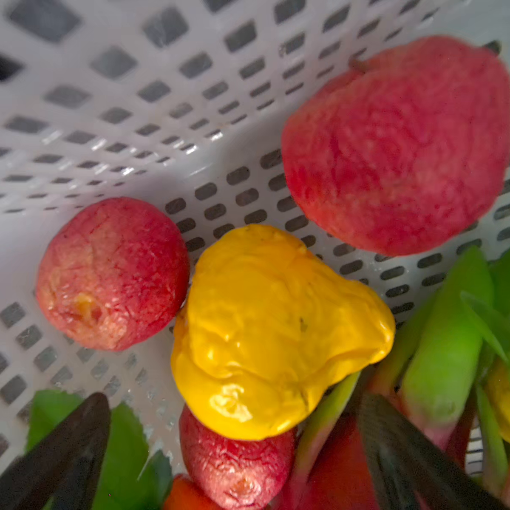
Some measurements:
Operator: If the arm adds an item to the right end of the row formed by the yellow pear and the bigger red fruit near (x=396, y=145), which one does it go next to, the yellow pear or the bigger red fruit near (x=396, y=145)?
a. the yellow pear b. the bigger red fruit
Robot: b.
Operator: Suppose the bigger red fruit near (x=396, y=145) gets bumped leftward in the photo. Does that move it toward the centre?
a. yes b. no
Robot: a.
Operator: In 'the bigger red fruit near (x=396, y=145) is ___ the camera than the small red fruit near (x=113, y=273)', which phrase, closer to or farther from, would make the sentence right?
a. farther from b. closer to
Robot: b.
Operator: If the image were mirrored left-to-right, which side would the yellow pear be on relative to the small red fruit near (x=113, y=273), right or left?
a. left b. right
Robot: a.
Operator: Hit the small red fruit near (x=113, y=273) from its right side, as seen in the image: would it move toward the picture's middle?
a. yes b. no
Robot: b.
